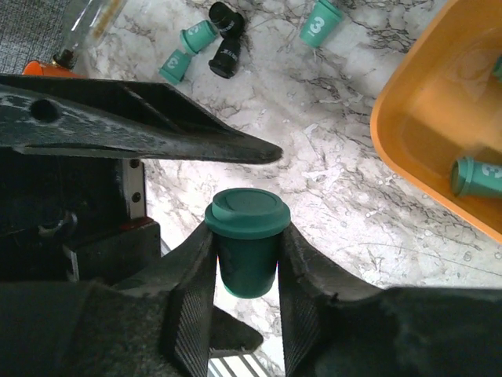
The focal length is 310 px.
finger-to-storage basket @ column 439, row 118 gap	9.4 in.
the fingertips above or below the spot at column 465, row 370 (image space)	Above.
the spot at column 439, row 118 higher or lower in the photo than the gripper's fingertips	Higher.
